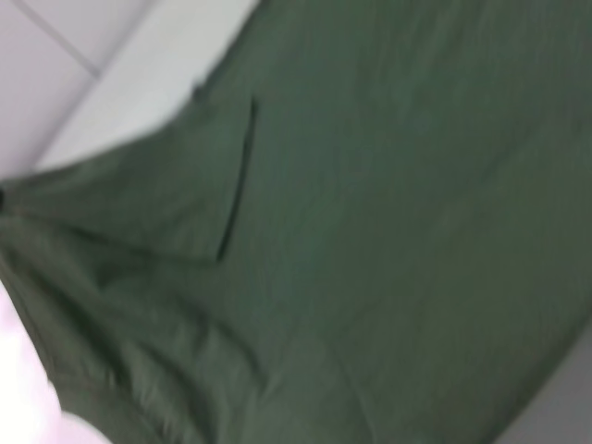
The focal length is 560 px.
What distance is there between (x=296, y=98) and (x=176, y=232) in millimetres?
170

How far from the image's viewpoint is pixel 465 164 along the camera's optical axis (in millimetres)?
361

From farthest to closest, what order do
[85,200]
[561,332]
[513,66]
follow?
[85,200] > [513,66] > [561,332]

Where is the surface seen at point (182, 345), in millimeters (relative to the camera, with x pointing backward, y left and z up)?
(-427, 90, -93)

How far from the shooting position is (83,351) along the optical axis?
496mm

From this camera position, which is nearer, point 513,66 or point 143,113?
point 513,66

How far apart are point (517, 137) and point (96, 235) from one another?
43.8cm

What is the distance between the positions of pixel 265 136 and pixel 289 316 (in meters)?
0.20

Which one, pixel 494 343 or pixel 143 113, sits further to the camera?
pixel 143 113

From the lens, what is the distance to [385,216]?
0.38 meters

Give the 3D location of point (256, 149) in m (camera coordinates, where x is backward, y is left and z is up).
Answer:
(-0.521, 0.042, 0.069)

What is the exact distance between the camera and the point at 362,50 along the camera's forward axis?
49.8 centimetres

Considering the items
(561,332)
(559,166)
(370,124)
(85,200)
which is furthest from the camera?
(85,200)

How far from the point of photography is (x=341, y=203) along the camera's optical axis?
0.41 m

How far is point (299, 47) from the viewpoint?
569 mm

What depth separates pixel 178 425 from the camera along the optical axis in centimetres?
39.1

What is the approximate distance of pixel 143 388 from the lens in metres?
0.42

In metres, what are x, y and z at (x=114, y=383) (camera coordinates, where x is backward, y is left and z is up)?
(-0.452, 0.150, -0.128)

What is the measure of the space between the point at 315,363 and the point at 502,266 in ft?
0.41

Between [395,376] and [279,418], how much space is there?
0.08m

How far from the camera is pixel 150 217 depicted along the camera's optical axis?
56.8cm

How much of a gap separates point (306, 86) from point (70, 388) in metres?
0.34
